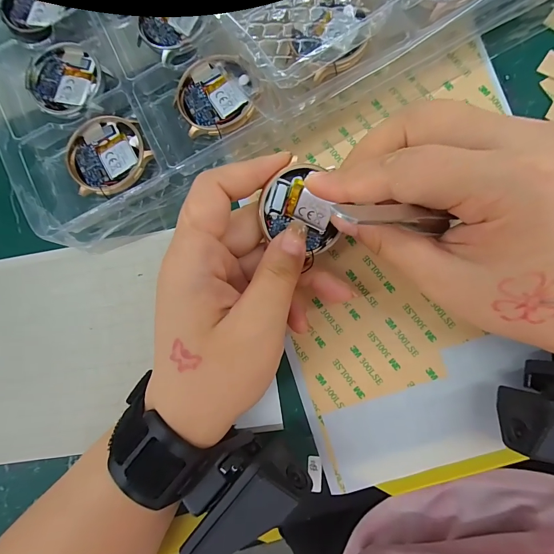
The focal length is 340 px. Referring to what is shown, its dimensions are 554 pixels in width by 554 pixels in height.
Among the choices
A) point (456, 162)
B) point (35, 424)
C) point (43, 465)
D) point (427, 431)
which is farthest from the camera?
point (35, 424)

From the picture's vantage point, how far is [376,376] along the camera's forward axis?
0.641 feet

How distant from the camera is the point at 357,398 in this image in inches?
7.67

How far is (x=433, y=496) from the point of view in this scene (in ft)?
0.920

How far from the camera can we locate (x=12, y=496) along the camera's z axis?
0.691ft

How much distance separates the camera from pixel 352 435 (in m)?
0.192

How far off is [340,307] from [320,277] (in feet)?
0.121

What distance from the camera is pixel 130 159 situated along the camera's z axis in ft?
0.624

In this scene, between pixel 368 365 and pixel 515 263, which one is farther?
pixel 368 365

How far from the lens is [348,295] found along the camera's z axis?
172 mm

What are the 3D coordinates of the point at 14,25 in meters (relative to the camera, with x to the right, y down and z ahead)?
(-0.163, -0.156, 0.209)

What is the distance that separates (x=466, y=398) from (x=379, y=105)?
0.180 meters

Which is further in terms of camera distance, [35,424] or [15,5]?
[35,424]

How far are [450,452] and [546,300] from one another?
4.41 inches

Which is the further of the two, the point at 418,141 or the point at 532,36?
the point at 532,36

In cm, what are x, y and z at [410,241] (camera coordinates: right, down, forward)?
(5.4, -1.4, 13.8)

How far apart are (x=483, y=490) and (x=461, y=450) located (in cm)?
12.6

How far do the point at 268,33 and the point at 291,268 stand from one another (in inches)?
4.74

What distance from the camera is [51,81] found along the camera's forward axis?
0.204 metres

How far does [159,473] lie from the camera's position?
14.2 centimetres

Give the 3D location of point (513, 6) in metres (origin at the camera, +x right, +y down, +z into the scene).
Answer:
(0.133, -0.152, 0.190)

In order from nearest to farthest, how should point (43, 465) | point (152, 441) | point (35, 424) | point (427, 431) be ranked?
point (152, 441) → point (427, 431) → point (43, 465) → point (35, 424)

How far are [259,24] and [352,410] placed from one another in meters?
0.213
